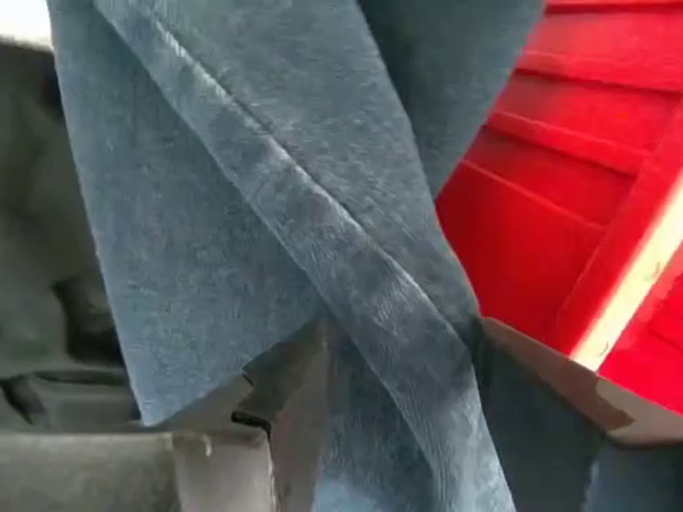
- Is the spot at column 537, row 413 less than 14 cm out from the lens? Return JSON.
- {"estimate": true}
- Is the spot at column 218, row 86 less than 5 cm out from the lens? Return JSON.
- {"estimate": false}
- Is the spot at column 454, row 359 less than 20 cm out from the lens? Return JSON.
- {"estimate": true}
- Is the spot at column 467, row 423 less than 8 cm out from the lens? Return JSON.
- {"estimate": false}
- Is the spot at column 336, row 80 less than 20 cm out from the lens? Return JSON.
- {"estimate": true}
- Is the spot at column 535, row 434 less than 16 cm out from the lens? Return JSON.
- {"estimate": true}
